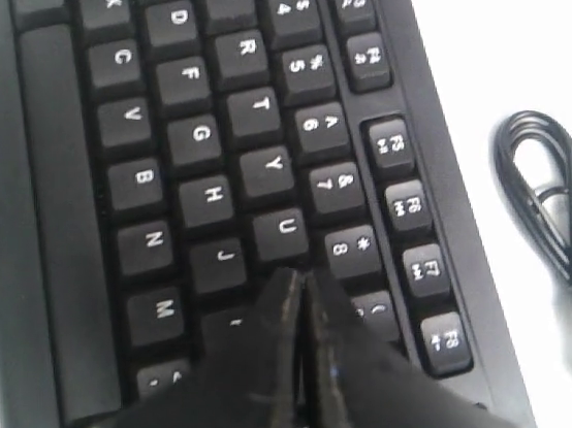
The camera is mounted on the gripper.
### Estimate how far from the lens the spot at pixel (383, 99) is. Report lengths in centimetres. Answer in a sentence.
The spot at pixel (383, 99) is at a depth of 15.5 cm.

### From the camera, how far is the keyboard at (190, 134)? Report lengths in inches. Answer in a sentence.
In this image, the depth of the keyboard at (190, 134) is roughly 5.9 in.

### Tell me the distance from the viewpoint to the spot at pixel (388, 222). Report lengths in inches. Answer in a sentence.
From where the picture was taken, the spot at pixel (388, 222) is about 5.8 in away.

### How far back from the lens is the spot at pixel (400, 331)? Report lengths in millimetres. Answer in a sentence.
Measured from the camera, the spot at pixel (400, 331) is 143 mm away.

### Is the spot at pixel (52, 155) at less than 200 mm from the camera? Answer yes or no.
yes

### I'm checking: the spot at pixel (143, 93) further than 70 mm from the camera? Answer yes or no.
yes

